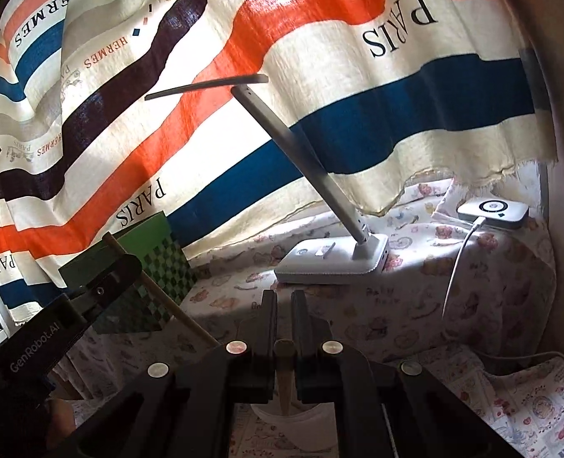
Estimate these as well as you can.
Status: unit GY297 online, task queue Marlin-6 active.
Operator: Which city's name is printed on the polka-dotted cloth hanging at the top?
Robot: Paris, but the cloth is striped, not polka-dotted.
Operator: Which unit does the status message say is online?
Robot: GY297
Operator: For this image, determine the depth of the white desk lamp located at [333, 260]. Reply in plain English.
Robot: The range from the camera to the white desk lamp located at [333, 260] is 27.6 cm.
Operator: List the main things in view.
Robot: Lamp, striped cloth, green box, floral fabric, white container, thin rods, white device with cable, black gripper
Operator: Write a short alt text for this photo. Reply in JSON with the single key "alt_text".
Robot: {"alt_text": "A dark gripper in front of a desk lamp, a green box and patterned fabrics"}
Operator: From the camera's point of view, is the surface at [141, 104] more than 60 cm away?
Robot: No
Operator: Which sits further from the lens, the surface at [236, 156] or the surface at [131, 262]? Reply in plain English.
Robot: Out of the surface at [131, 262] and the surface at [236, 156], the one further from the camera is the surface at [236, 156].
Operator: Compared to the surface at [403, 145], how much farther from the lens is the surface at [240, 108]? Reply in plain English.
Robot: The camera's distance to the surface at [240, 108] is greater than its distance to the surface at [403, 145] by 5.6 cm.
